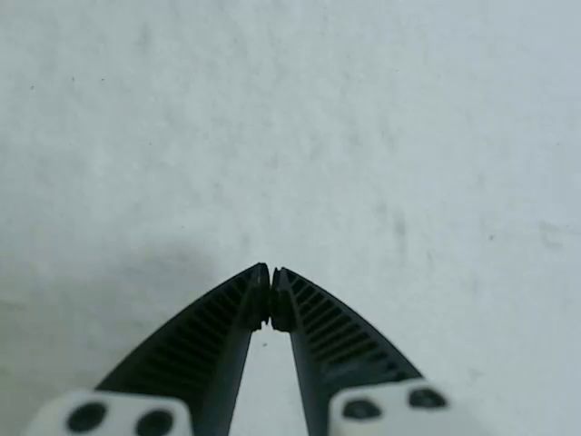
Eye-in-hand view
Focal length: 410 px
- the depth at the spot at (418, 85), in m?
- ~0.214 m.
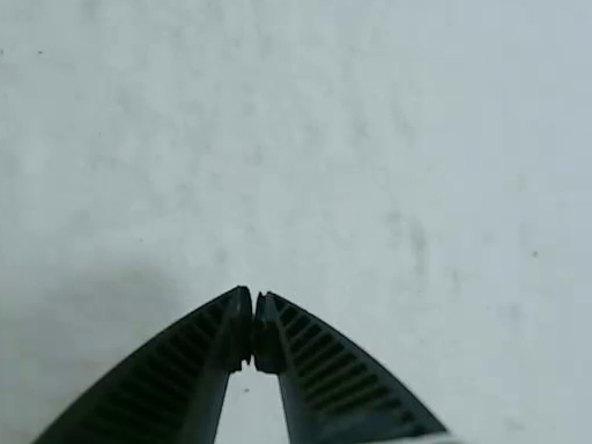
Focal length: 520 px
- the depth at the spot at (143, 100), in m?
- ~0.174 m.
